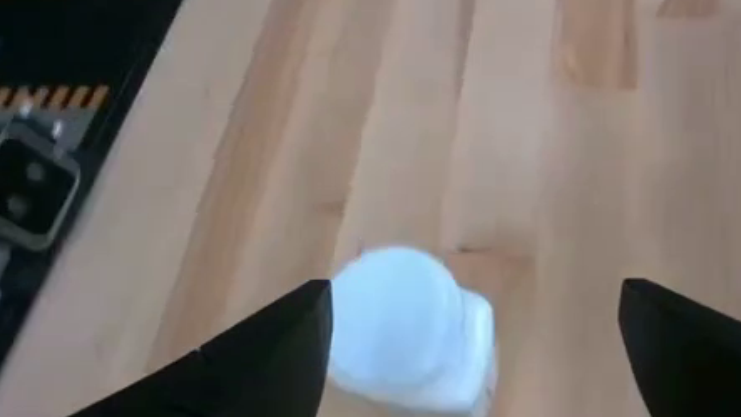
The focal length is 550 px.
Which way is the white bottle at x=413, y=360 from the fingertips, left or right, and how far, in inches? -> left by 0.7
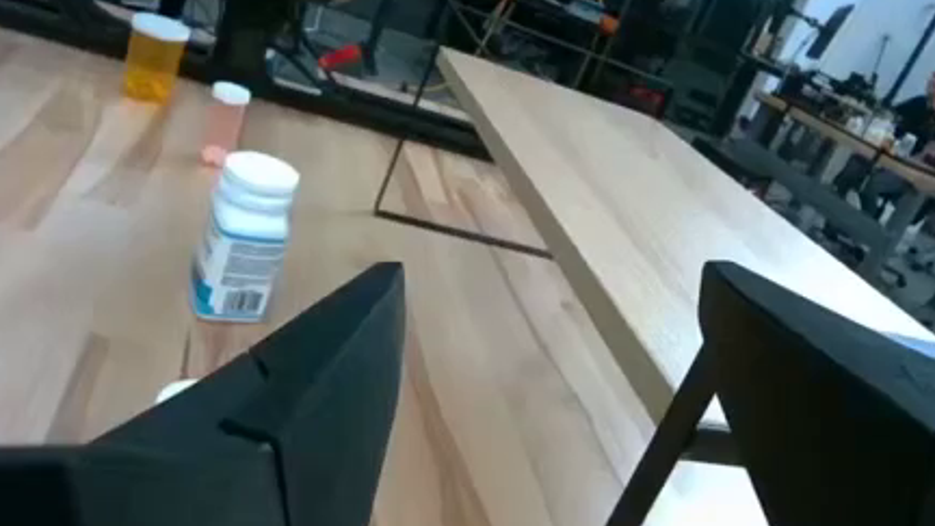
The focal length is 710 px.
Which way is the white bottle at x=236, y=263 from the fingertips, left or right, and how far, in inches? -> left by 5.8
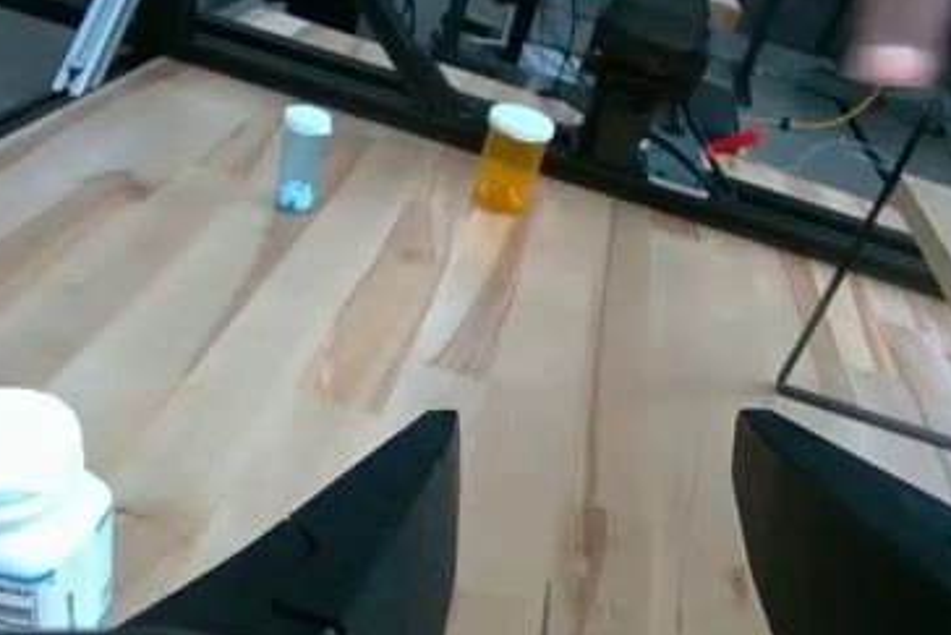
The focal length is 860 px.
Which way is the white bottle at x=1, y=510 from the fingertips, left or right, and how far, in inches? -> left by 5.8
